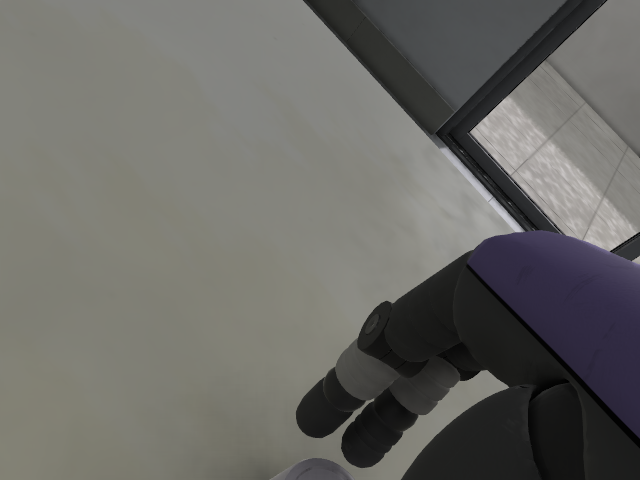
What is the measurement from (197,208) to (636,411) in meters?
0.209

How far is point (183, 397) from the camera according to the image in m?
0.198

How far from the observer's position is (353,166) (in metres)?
0.345

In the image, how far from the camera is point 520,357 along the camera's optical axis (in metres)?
0.094

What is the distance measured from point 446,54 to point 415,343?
7.081ft

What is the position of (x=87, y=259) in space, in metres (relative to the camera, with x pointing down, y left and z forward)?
(0.007, 0.081, 0.208)

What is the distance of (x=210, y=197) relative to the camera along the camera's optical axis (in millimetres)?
261

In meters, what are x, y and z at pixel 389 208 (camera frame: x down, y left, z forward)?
(-0.018, -0.040, 0.341)

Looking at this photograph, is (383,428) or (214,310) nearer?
(383,428)

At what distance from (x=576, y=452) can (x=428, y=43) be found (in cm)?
225.0

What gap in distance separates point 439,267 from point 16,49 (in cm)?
23.1

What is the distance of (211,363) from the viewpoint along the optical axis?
212 mm

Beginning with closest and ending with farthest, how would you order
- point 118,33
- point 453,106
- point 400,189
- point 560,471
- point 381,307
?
point 560,471 < point 381,307 < point 118,33 < point 400,189 < point 453,106

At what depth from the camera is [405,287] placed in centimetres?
30.5

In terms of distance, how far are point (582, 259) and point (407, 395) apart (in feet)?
0.291

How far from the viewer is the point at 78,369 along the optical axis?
7.22 inches

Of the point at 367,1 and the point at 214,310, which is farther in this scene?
the point at 367,1

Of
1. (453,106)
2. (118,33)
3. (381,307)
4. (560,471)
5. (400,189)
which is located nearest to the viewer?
(560,471)

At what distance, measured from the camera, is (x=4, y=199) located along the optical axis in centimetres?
20.3

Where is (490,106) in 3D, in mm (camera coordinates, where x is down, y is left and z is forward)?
(-495, -632, 2216)

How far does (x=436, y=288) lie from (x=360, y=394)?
4.4cm

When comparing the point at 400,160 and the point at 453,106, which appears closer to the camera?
the point at 400,160

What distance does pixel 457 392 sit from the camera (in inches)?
11.03
